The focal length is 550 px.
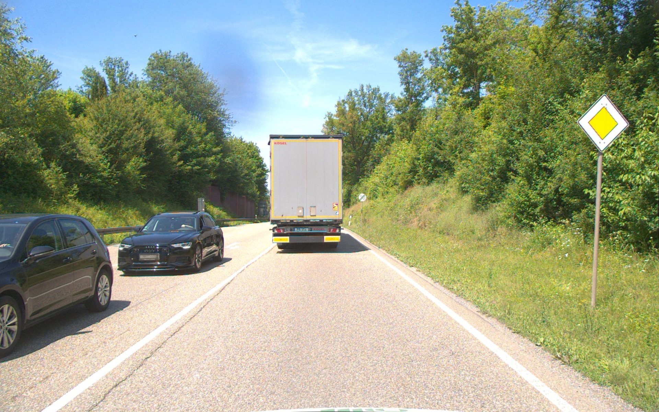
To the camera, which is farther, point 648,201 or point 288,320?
point 648,201

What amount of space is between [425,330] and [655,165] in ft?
25.5

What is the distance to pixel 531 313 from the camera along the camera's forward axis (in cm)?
741

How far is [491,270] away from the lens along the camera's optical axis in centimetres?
1219

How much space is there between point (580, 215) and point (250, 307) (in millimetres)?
10000

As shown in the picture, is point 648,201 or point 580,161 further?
point 580,161

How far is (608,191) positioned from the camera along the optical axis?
13039 millimetres

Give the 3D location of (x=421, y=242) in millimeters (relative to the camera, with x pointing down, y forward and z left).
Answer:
(1525, 22181, -3476)

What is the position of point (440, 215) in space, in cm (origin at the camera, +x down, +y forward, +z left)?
(54, 2542, -484)

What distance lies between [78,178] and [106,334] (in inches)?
1158

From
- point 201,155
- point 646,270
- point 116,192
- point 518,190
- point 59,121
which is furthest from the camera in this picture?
point 201,155

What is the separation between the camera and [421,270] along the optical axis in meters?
13.3

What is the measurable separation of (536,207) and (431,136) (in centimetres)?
1491

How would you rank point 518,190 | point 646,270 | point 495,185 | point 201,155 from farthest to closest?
point 201,155, point 495,185, point 518,190, point 646,270

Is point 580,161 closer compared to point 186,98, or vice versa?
point 580,161

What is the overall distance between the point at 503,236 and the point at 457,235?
2929 millimetres

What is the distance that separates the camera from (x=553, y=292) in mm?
8805

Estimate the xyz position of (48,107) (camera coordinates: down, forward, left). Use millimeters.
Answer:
(-5224, 31898, 16469)

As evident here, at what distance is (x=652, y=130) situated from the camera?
11.4 metres

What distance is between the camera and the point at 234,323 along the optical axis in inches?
285

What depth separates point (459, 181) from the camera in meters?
27.2

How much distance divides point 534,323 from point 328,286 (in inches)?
180

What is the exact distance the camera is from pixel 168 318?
298 inches
